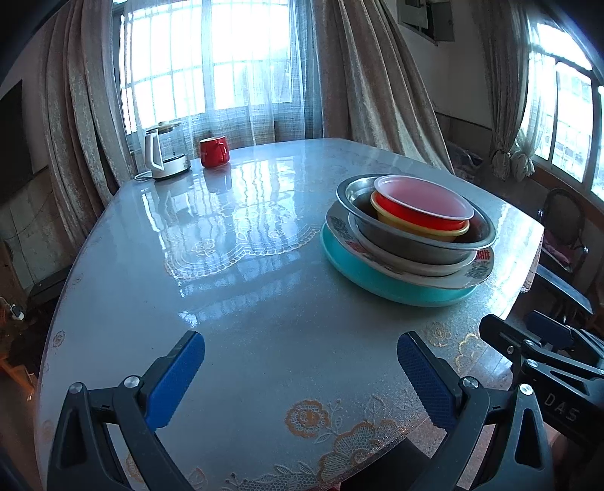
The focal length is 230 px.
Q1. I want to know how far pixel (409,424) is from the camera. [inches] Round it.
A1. Roughly 4 inches

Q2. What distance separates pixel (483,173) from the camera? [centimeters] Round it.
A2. Roughly 155 centimeters

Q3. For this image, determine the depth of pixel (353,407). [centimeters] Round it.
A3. Roughly 13 centimeters

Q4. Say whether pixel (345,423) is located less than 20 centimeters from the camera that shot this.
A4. Yep

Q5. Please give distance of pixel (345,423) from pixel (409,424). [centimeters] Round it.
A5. Roughly 4 centimeters

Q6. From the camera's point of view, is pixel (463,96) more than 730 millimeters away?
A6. Yep

